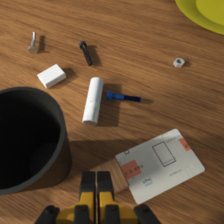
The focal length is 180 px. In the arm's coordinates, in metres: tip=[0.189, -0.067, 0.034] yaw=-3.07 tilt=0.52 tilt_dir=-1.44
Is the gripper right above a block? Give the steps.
Block: pixel (115, 173)
Spot straight below the gripper: (98, 192)
Offset right in the picture ≈ 0.017 m
Offset up in the picture ≈ 0.015 m
Picture right, in the arm's axes = (cos(yaw), sin(yaw)) = (cos(-3.07), sin(-3.07)) = (-0.997, -0.072)
Picture up, in the arm's axes = (-sin(yaw), cos(yaw)) = (0.072, -0.997)
Move = offset right · picture right + offset up · picture up = 0.017 · (-0.997, -0.072) + 0.015 · (0.072, -0.997) = (-0.016, -0.016) m
Target = tip + move = (0.189, -0.067) + (-0.016, -0.016) = (0.173, -0.083) m
Length of the move = √((-0.016)² + (-0.016)²) = 0.023 m
Lined up (within 0.02 m)? 0.023 ≥ 0.02, so no
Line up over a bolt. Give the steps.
Bolt: pixel (122, 97)
Spot straight below the gripper: (98, 192)
Offset right in the picture ≈ 0.034 m
Offset up in the picture ≈ 0.112 m
Picture right, in the arm's axes = (cos(yaw), sin(yaw)) = (cos(-3.07), sin(-3.07)) = (-0.997, -0.072)
Picture up, in the arm's axes = (-sin(yaw), cos(yaw)) = (0.072, -0.997)
Move = offset right · picture right + offset up · picture up = 0.034 · (-0.997, -0.072) + 0.112 · (0.072, -0.997) = (-0.026, -0.114) m
Target = tip + move = (0.189, -0.067) + (-0.026, -0.114) = (0.163, -0.181) m
Length of the move = √((-0.026)² + (-0.114)²) = 0.117 m
Lined up to begin with (within 0.02 m)? 0.117 ≥ 0.02, so no
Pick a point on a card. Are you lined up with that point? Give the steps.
Card: pixel (159, 165)
Spot straight below the gripper: (98, 192)
Offset right in the picture ≈ 0.069 m
Offset up in the picture ≈ 0.027 m
Picture right, in the arm's axes = (cos(yaw), sin(yaw)) = (cos(-3.07), sin(-3.07)) = (-0.997, -0.072)
Picture up, in the arm's axes = (-sin(yaw), cos(yaw)) = (0.072, -0.997)
Move = offset right · picture right + offset up · picture up = 0.069 · (-0.997, -0.072) + 0.027 · (0.072, -0.997) = (-0.067, -0.032) m
Target = tip + move = (0.189, -0.067) + (-0.067, -0.032) = (0.122, -0.099) m
Length of the move = √((-0.067)² + (-0.032)²) = 0.074 m
Lined up (within 0.02 m)? 0.074 ≥ 0.02, so no
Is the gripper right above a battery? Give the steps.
Battery: pixel (93, 102)
Spot straight below the gripper: (98, 192)
Offset right in the picture ≈ -0.005 m
Offset up in the picture ≈ 0.101 m
Picture right, in the arm's axes = (cos(yaw), sin(yaw)) = (cos(-3.07), sin(-3.07)) = (-0.997, -0.072)
Picture up, in the arm's axes = (-sin(yaw), cos(yaw)) = (0.072, -0.997)
Move = offset right · picture right + offset up · picture up = -0.005 · (-0.997, -0.072) + 0.101 · (0.072, -0.997) = (0.012, -0.100) m
Target = tip + move = (0.189, -0.067) + (0.012, -0.100) = (0.201, -0.167) m
Length of the move = √(0.012² + (-0.100)²) = 0.101 m
Lined up (within 0.02 m)? 0.101 ≥ 0.02, so no
